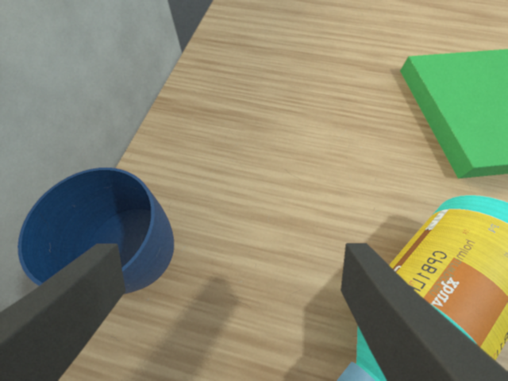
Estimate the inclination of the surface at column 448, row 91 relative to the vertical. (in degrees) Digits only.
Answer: 90
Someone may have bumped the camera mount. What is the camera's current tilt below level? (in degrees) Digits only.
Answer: 63
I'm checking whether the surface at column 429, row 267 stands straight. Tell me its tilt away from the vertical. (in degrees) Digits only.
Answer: 47
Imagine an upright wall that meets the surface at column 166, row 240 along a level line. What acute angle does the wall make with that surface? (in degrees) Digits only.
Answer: 4
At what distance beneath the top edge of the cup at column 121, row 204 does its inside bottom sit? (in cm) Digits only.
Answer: 5.4
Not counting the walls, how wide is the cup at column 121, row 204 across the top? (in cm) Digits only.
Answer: 7.1
